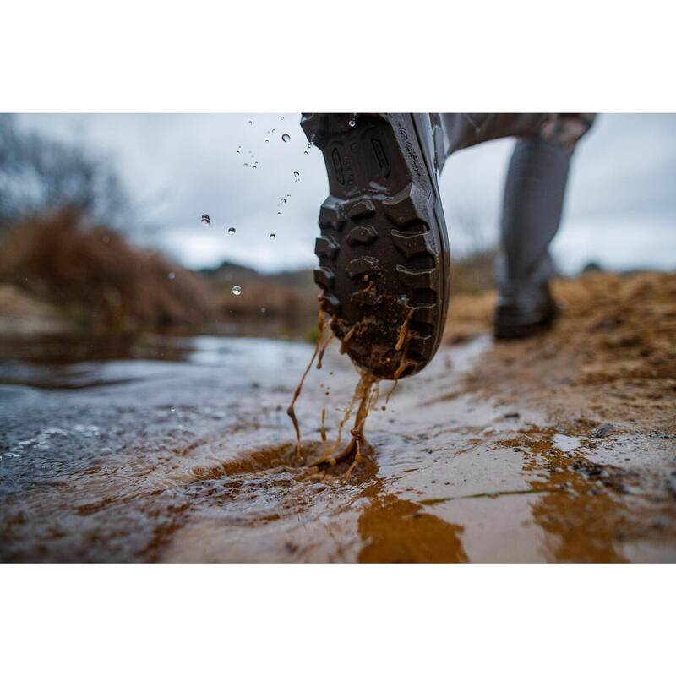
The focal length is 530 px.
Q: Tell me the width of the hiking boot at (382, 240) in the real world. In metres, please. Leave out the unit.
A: 0.104
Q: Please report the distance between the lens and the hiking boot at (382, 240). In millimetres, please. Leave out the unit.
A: 417
